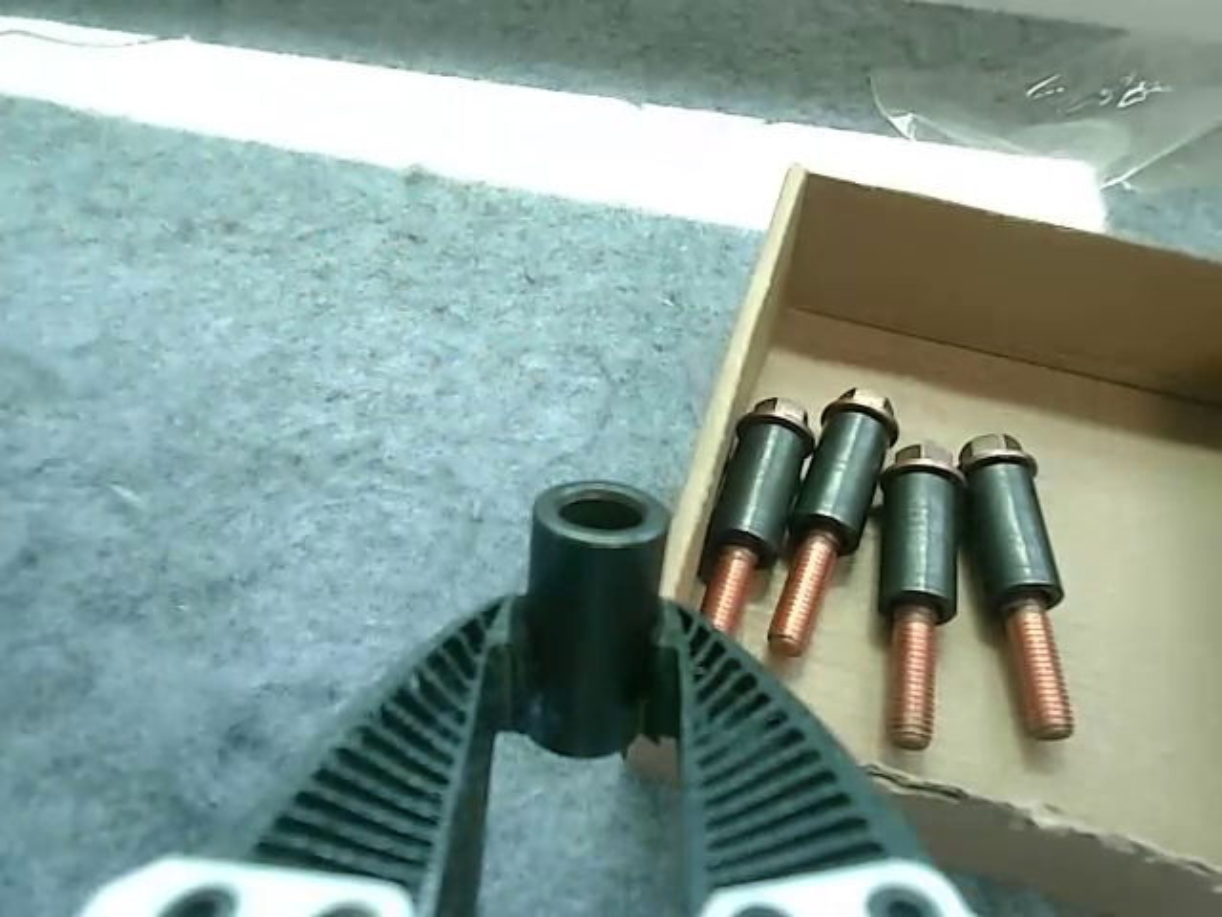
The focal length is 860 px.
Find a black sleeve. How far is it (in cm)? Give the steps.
Position in the image: (598, 553)
Opposite edges: (573, 757), (605, 482)
Apparent size = √((605 − 573)² + (757 − 482)²) = 277 px
Actual size ≈ 3.8 cm
Distance from the camera = focal length × actual size ÷ apparent size = 860 × 3.8 ÷ 277 = 11.8 cm
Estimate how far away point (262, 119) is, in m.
0.317
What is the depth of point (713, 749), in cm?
9.4
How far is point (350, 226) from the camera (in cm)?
28.5
